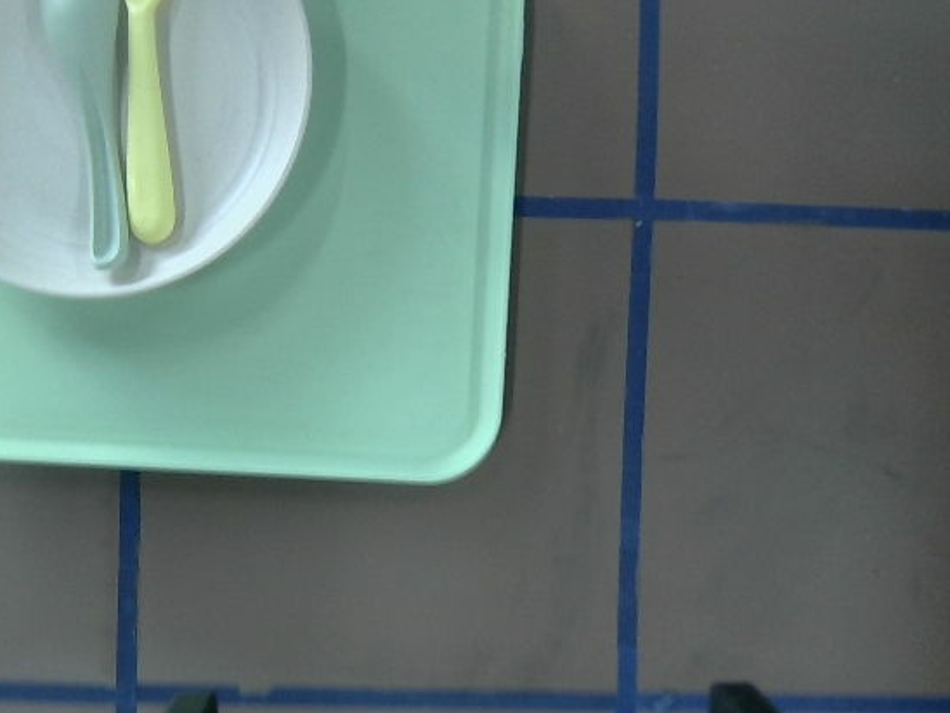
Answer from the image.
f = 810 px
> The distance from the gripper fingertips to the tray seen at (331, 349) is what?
About 24.7 cm.
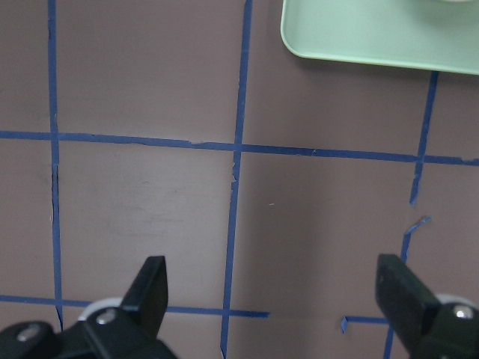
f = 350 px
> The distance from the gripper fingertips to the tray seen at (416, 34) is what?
About 39.3 cm.
